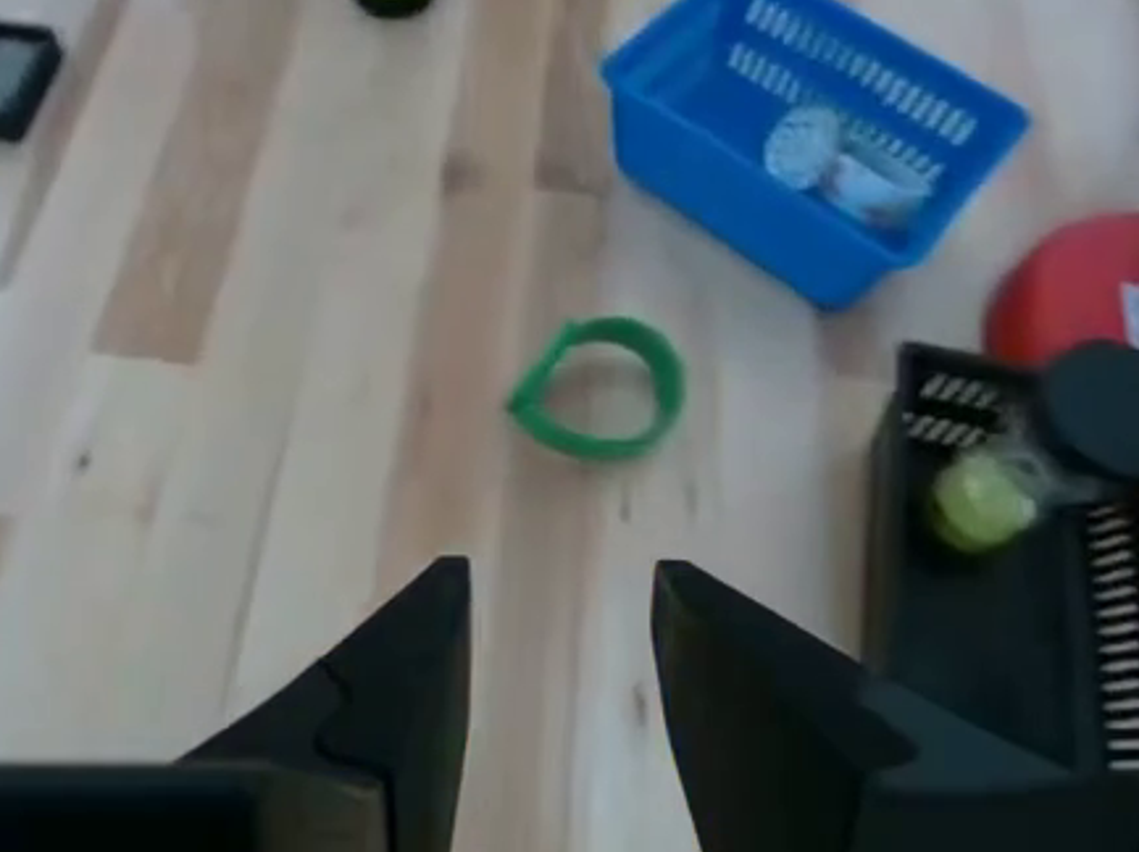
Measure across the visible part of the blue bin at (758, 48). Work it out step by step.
True size ≈ 12.2 cm
Edges: (720, 237), (866, 18)
Size in pixels = √((866 - 720)² + (237 - 18)²) = 263 px
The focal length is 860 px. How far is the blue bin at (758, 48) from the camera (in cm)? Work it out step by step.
Depth = focal length × true size / size in pixels = 860 × 12.2 / 263 = 39.9 cm
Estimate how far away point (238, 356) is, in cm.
35.9
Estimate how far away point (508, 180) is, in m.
0.407
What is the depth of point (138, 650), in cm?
30.6
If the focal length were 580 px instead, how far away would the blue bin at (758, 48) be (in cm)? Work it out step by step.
Depth = focal length × true size / size in pixels = 580 × 12.2 / 263 = 26.9 cm
